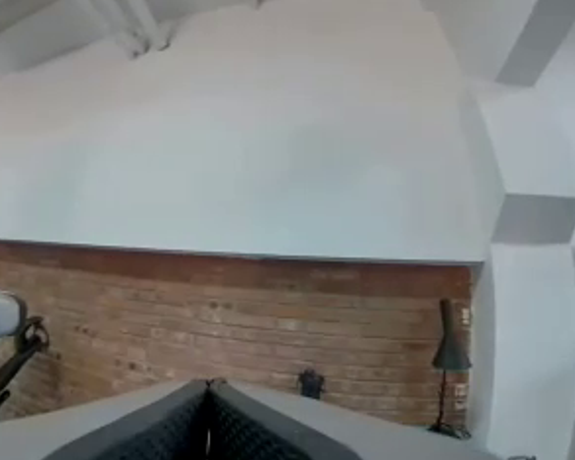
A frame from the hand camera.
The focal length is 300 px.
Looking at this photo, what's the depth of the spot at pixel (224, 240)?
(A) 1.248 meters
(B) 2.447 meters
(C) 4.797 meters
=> A
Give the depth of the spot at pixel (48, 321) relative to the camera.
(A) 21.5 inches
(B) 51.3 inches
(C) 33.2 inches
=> B
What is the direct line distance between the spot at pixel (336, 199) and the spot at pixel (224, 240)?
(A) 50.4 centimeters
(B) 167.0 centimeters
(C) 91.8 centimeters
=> A
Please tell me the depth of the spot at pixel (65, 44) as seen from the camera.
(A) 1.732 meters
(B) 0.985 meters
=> A
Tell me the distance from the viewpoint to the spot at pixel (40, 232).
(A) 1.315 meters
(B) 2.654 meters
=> A
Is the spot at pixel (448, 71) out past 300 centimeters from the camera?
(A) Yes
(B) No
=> B
